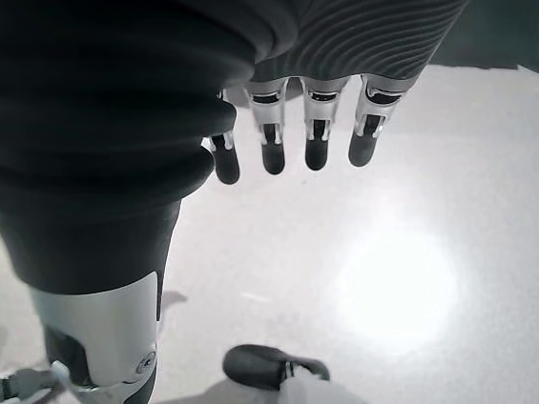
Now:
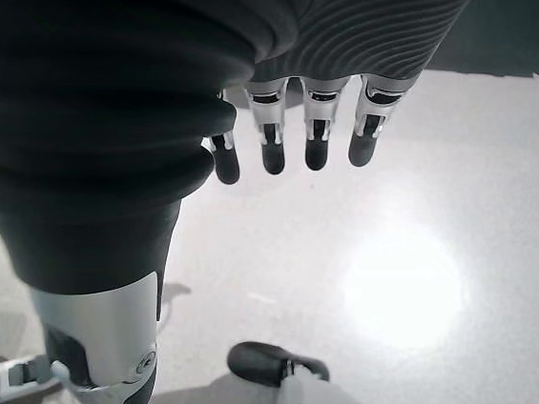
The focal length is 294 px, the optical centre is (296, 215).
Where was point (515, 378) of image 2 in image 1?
[516, 368]
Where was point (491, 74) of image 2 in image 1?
[477, 67]
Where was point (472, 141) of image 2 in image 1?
[462, 133]
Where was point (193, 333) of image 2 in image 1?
[186, 338]
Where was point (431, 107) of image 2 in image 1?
[421, 100]
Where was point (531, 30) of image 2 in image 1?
[515, 24]
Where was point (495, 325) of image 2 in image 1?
[494, 316]
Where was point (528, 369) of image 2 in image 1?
[529, 358]
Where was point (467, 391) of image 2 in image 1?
[469, 384]
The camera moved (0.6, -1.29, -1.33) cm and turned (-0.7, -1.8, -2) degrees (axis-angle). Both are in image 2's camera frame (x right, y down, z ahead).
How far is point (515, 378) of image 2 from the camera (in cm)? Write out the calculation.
In image 1: (516, 368)
Lens distortion: small
Without the rotation = (516, 368) rotated by (0.7, 1.8, 2) degrees = (524, 375)
Shift in x = 524 − 515 = 9 px, too small to triangulate
Depth ≈ 54.4 cm
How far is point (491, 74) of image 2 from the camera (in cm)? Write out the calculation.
In image 1: (477, 67)
Lens distortion: small
Without the rotation = (477, 67) rotated by (0.7, 1.8, 2) degrees = (496, 66)
Shift in y = 66 − 74 = -8 px, too small to triangulate
Depth ≈ 69.4 cm
